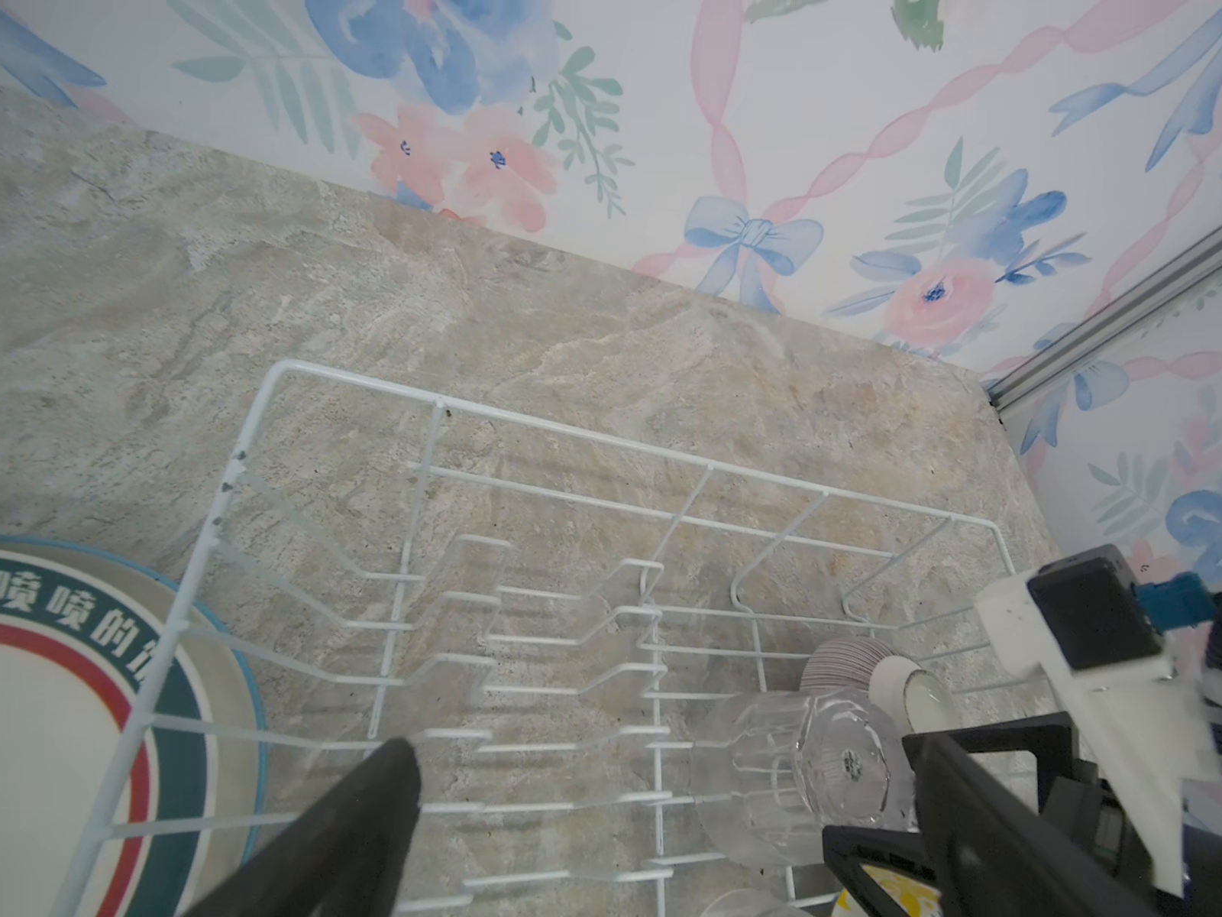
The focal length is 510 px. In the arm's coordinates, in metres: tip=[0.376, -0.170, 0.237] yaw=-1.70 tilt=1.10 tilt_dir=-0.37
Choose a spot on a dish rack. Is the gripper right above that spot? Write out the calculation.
Dish rack: pixel (493, 584)
Spot straight below the gripper: (479, 811)
Offset right in the picture ≈ -0.013 m (measured in the arm's xy plane; from this camera angle, the point appears right of the landing spot)
Offset up in the picture ≈ 0.112 m
Picture right, in the arm's axes = (cos(yaw), sin(yaw)) = (cos(-1.70), sin(-1.70)) = (-0.129, -0.992)
Picture up, in the arm's axes = (-sin(yaw), cos(yaw)) = (0.992, -0.129)
Move = offset right × picture right + offset up × picture up = -0.013 × (-0.129, -0.992) + 0.112 × (0.992, -0.129) = (0.113, -0.002) m
Goal = tip + move = (0.376, -0.170) + (0.113, -0.002) = (0.489, -0.172) m
Distance to move = √(0.113² + (-0.002)²) = 0.113 m
Lined up (within 0.02 m)? 0.113 ≥ 0.02, so no
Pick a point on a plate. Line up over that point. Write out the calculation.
Plate: pixel (86, 635)
Spot straight below the gripper: (479, 811)
Offset right in the picture ≈ -0.164 m
Offset up in the picture ≈ 0.054 m
Picture right, in the arm's axes = (cos(yaw), sin(yaw)) = (cos(-1.70), sin(-1.70)) = (-0.129, -0.992)
Picture up, in the arm's axes = (-sin(yaw), cos(yaw)) = (0.992, -0.129)
Move = offset right × picture right + offset up × picture up = -0.164 × (-0.129, -0.992) + 0.054 × (0.992, -0.129) = (0.075, 0.156) m
Goal = tip + move = (0.376, -0.170) + (0.075, 0.156) = (0.451, -0.014) m
Distance to move = √(0.075² + 0.156²) = 0.173 m
Lined up before the move (within 0.02 m)? 0.173 ≥ 0.02, so no
